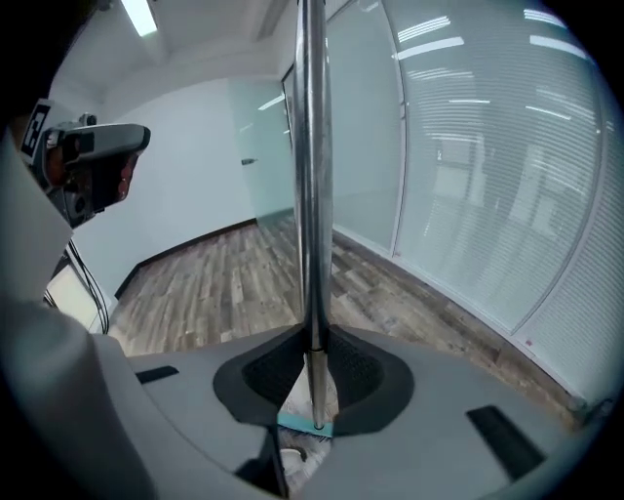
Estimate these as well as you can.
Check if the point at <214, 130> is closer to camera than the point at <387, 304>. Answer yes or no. No
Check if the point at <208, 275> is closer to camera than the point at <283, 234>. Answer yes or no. Yes
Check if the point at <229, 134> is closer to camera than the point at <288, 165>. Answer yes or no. Yes
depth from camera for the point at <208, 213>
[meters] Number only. 1.94
